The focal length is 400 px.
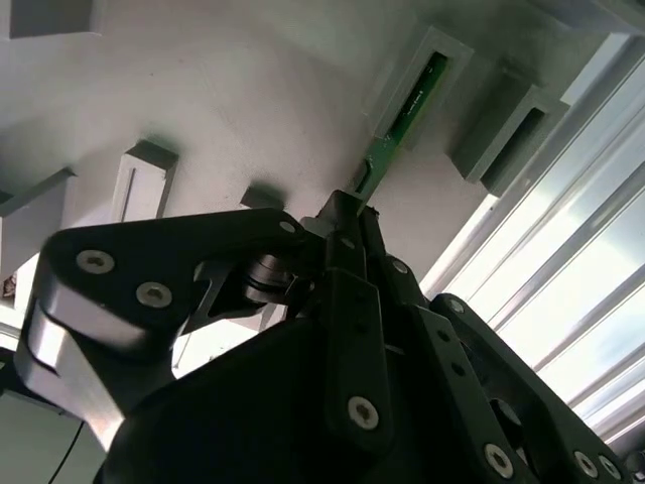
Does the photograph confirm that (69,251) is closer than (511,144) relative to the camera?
Yes

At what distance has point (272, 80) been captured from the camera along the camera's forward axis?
5.63 inches

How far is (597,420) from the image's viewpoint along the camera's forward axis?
0.803ft

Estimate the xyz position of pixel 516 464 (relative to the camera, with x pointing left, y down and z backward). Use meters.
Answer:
(-0.032, 0.037, -0.065)

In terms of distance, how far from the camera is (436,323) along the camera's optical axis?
96 mm

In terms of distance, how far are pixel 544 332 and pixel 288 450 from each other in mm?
195

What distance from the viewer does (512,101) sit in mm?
126

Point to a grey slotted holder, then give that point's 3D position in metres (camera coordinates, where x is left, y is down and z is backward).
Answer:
[449,46], at (-0.037, -0.056, -0.115)

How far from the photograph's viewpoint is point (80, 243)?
74 millimetres

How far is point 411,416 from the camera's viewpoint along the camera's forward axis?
77 millimetres

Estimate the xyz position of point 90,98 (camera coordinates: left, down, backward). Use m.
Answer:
(0.088, -0.054, -0.150)

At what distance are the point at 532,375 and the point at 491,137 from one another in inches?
2.96

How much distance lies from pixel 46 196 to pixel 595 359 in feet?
0.921

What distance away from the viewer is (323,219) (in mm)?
148

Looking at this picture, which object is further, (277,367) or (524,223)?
(524,223)

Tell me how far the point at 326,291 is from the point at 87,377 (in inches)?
1.92

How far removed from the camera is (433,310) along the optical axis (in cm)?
11.8

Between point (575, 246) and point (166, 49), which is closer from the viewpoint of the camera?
point (166, 49)
